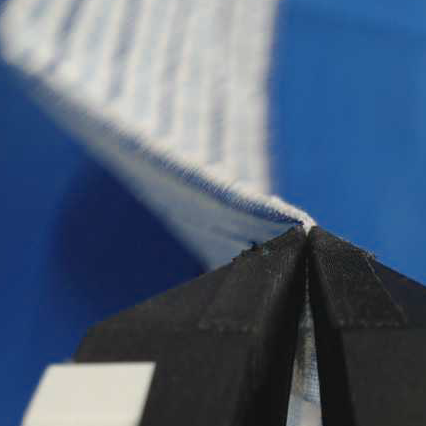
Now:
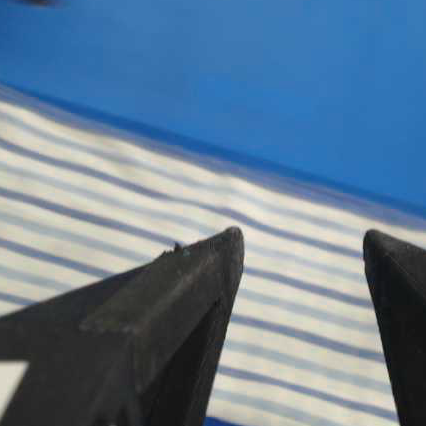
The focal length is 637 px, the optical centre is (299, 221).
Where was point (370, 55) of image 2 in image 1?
out of view
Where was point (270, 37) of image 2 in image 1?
out of view
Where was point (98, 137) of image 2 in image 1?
out of view
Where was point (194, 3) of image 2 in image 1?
out of view
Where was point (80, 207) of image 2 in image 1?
out of view
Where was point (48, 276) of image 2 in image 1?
out of view
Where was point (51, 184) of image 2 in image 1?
out of view
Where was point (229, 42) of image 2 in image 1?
out of view
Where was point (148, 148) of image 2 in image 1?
out of view
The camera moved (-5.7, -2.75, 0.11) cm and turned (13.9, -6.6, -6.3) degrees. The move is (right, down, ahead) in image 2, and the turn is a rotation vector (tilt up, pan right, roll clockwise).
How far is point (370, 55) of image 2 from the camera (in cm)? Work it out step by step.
Same point in image 1: out of view, so can't triangulate
Depth ≈ 42.5 cm
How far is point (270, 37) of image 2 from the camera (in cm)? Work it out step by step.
Same point in image 1: out of view, so can't triangulate
Depth ≈ 42.0 cm
